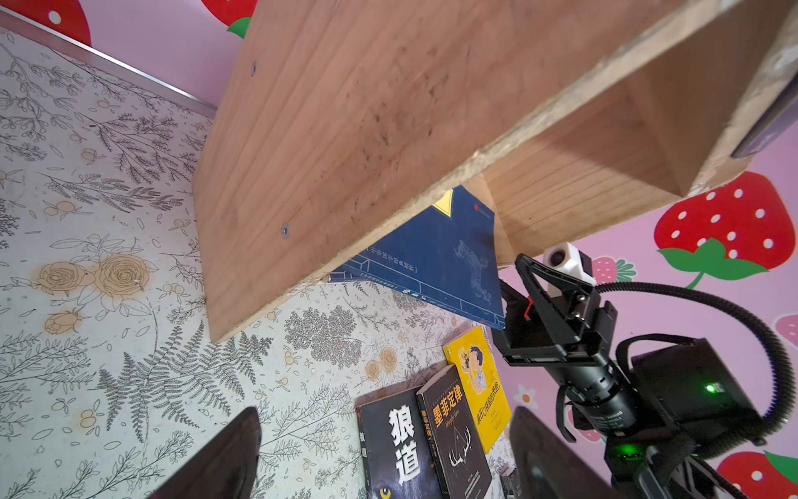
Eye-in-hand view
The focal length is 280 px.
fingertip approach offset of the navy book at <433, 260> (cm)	16
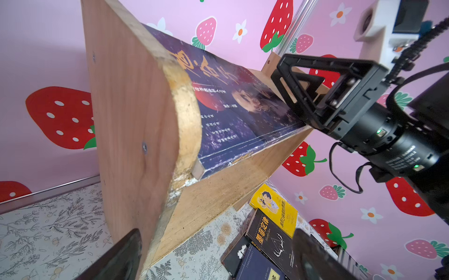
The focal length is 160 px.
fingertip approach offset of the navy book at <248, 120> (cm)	9
